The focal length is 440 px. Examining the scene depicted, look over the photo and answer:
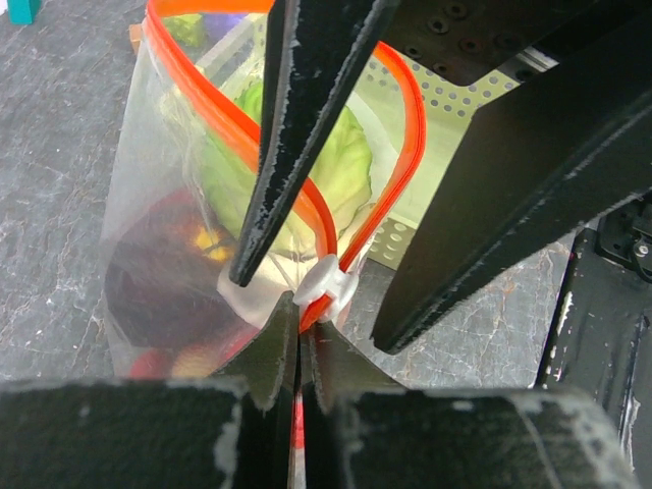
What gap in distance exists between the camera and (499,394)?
3.4 cm

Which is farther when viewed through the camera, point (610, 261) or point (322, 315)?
point (610, 261)

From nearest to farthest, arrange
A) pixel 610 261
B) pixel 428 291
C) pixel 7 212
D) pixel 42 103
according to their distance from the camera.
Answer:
pixel 428 291, pixel 7 212, pixel 610 261, pixel 42 103

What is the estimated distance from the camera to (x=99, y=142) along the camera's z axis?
0.43m

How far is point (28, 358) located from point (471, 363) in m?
0.34

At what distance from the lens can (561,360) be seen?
1.182ft

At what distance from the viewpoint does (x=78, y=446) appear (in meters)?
0.03

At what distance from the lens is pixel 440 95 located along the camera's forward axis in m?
0.46

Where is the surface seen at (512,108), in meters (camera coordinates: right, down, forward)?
(0.043, -0.032, 0.104)

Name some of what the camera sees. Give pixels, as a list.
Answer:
- zip-top bag [138,204]
- green cabbage [336,168]
- zipper [209,97]

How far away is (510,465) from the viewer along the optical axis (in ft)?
0.10

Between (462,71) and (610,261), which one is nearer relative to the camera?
(462,71)

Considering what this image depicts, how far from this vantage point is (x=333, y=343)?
10.1cm

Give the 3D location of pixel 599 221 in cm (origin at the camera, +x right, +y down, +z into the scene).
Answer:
(26.4, -2.2, 43.5)

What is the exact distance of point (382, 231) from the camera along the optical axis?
13.44 inches

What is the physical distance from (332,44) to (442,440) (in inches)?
2.44

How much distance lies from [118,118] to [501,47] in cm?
43.8

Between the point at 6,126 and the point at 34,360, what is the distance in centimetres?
26.0
